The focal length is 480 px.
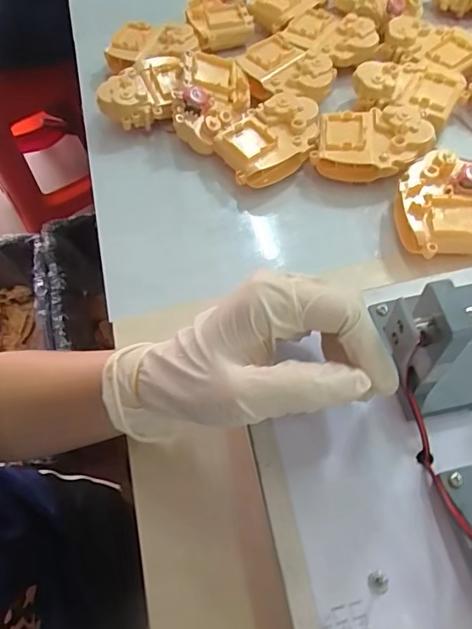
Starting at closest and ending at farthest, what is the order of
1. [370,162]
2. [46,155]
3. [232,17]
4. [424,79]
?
[370,162], [424,79], [232,17], [46,155]

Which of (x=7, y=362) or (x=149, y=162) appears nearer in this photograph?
(x=7, y=362)

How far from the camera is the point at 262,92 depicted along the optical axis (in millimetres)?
494

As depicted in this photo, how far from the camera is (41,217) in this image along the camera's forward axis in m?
1.258

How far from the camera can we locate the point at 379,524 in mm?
234

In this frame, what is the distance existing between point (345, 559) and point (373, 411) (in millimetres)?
75

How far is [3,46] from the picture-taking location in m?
0.915

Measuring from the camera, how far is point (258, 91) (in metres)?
0.493

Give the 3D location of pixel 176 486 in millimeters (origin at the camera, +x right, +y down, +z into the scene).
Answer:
(-40, 116, 323)

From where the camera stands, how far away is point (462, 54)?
0.468 metres

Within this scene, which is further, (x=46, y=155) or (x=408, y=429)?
(x=46, y=155)

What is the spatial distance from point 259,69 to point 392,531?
432 millimetres

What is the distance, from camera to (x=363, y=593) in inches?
8.65

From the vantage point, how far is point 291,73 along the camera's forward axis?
469mm

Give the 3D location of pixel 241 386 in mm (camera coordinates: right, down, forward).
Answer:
(2, 31, 206)

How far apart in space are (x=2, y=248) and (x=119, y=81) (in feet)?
2.440

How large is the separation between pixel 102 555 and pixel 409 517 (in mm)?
320

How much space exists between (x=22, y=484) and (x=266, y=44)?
506mm

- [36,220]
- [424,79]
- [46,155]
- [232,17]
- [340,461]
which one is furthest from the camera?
[46,155]

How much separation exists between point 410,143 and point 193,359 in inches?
11.95

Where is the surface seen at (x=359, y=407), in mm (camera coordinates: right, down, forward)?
(67, 51, 262)

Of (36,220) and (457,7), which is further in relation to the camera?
(36,220)

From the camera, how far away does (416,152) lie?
412mm
